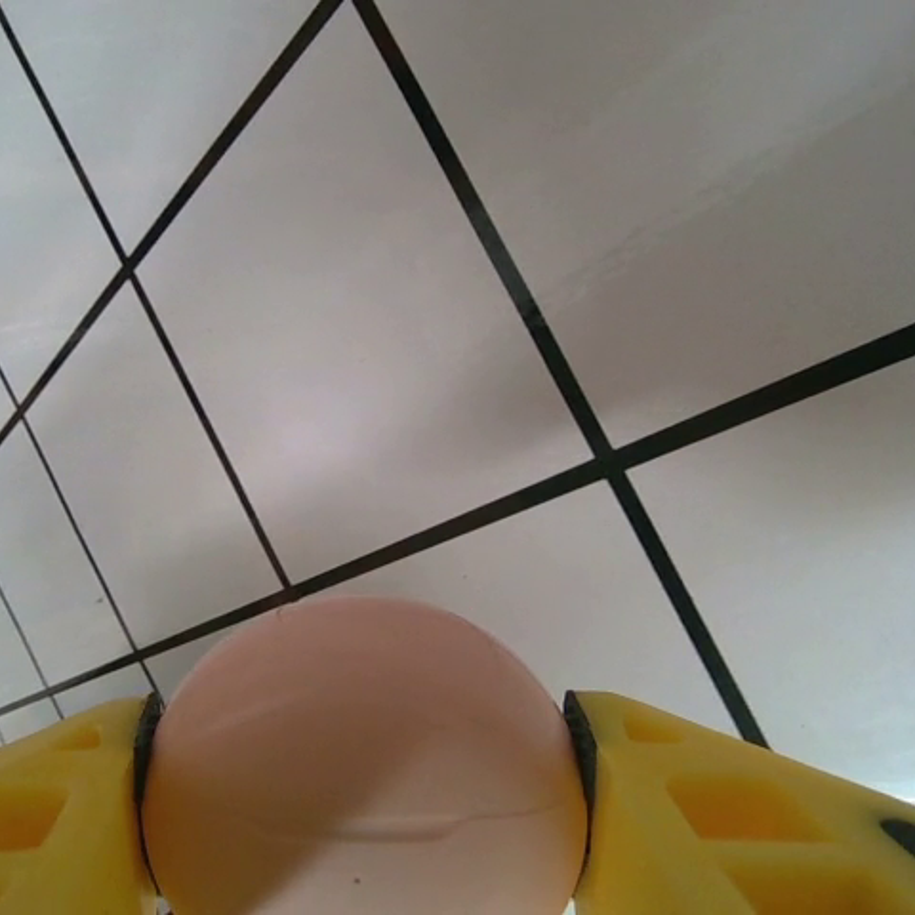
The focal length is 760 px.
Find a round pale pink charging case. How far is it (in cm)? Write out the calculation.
Location: (361, 757)
Endpoints: (153, 756), (572, 756)
Span in pixels = 572 - 153 = 419 px
Real span ~ 4.5 cm
Depth = focal length * real span / span in pixels = 760 * 4.5 / 419 = 8.2 cm
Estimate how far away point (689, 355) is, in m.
0.12
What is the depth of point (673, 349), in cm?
11.9
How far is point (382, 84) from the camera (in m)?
0.14
